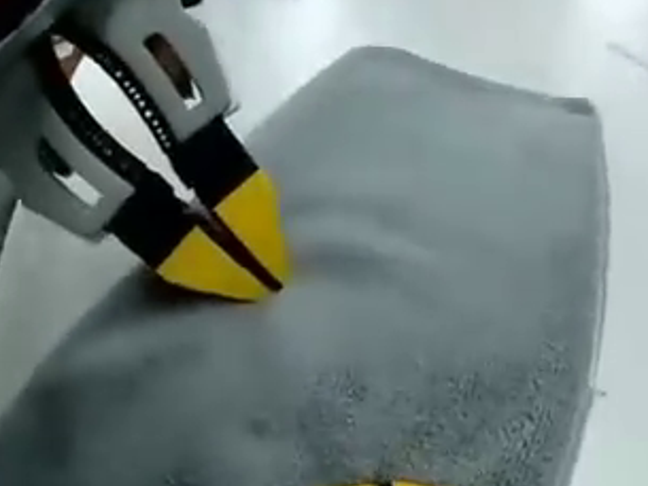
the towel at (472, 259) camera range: 17.1 centimeters
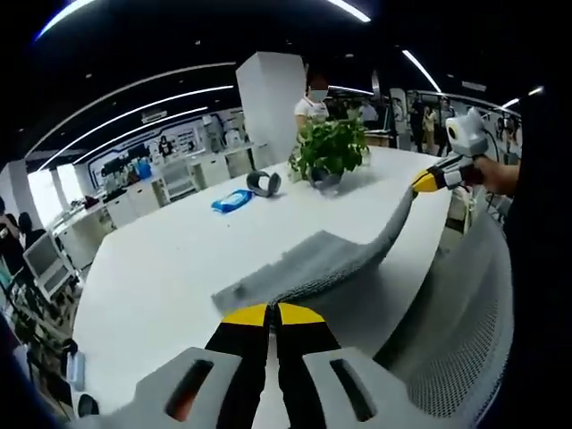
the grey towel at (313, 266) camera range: 41.0 centimeters
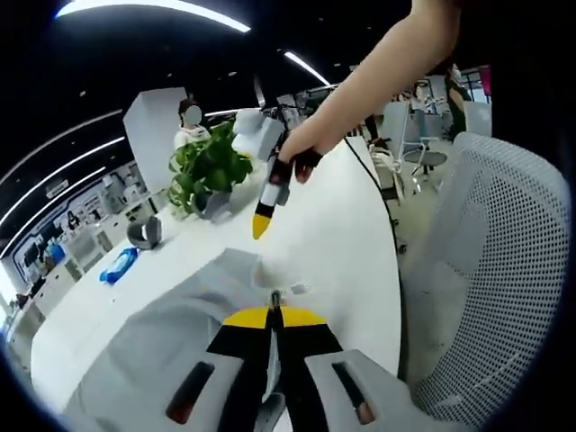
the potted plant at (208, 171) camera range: 59.6 centimeters
